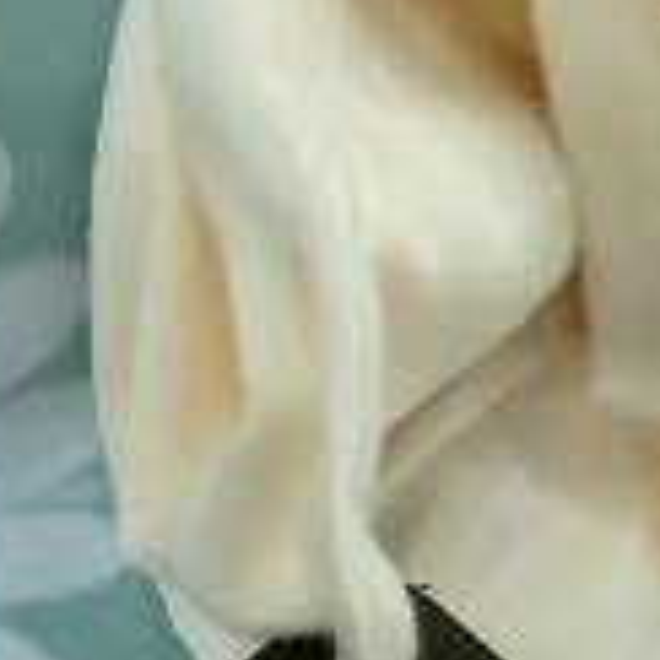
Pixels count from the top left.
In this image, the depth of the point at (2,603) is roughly 18.8 centimeters.
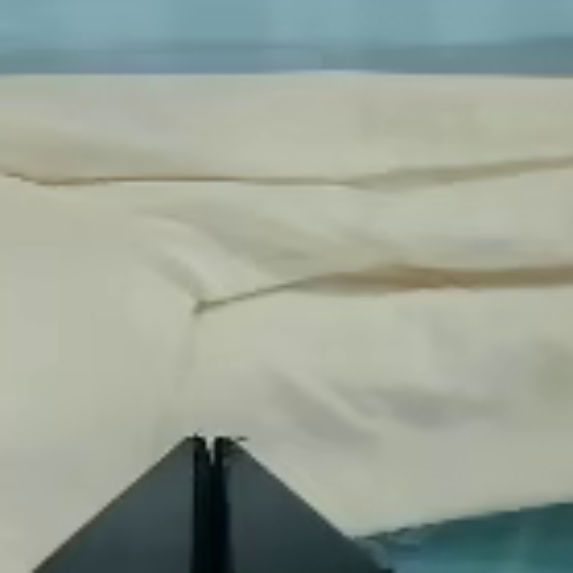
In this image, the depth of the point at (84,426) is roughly 30.8 centimeters.
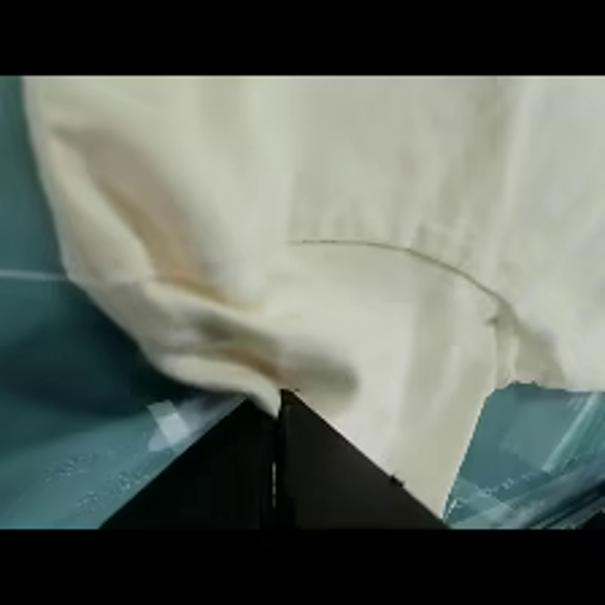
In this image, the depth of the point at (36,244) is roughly 10.6 centimeters.
